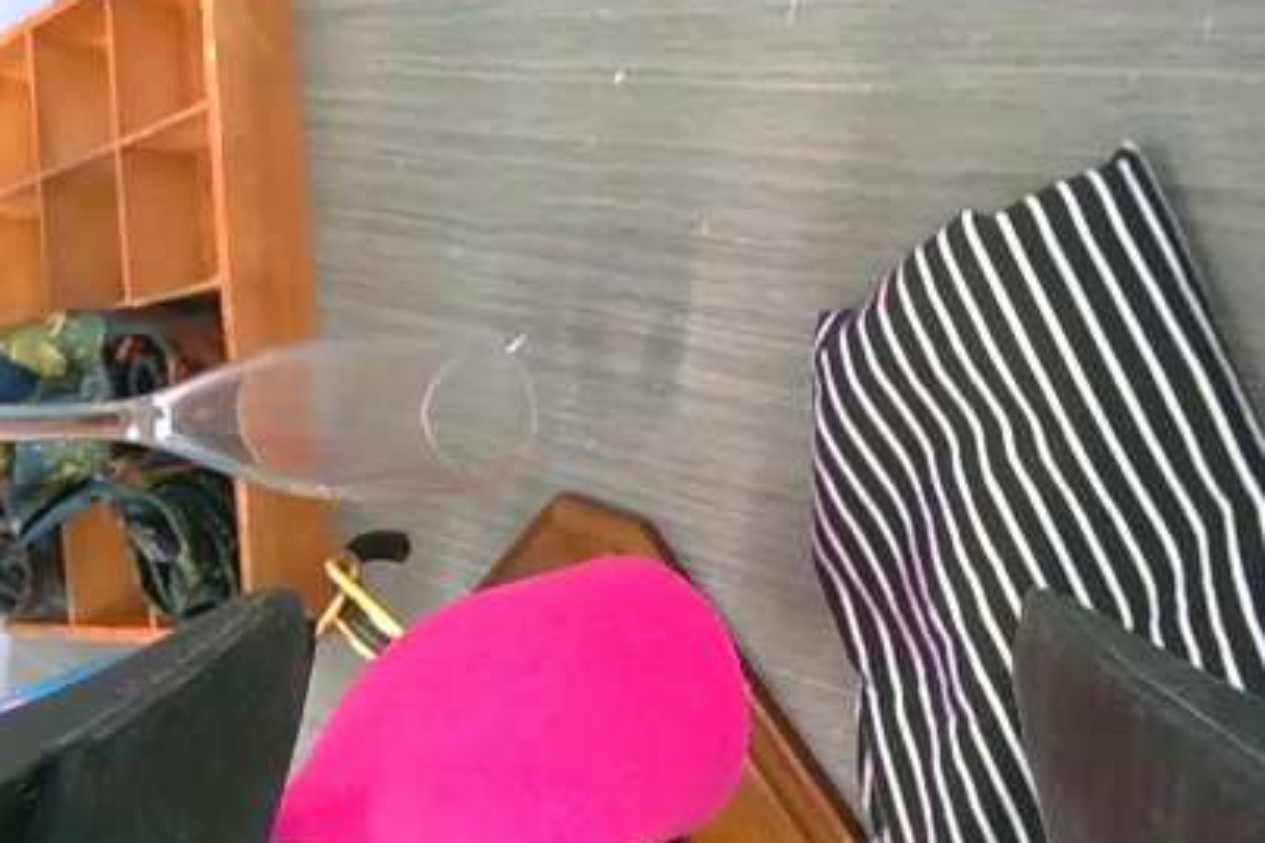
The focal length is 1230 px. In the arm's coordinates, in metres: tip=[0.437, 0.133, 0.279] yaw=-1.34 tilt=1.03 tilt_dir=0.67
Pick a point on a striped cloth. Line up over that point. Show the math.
Striped cloth: pixel (1035, 413)
Where the gripper would land: (1172, 541)
Gap right in the image ≈ -0.037 m
Gap up in the image ≈ 0.038 m
Image right, in the arm's axes = (cos(yaw), sin(yaw)) = (cos(-1.34), sin(-1.34)) = (0.229, -0.973)
Image up, in the arm's axes = (-sin(yaw), cos(yaw)) = (0.973, 0.229)
Move = gap right × image right + gap up × image up = -0.037 × (0.229, -0.973) + 0.038 × (0.973, 0.229) = (0.029, 0.045) m
Target = tip + move = (0.437, 0.133) + (0.029, 0.045) = (0.466, 0.178) m
Length of the move = √(0.029² + 0.045²) = 0.054 m
Lined up already (within 0.02 m)? 0.054 ≥ 0.02, so no
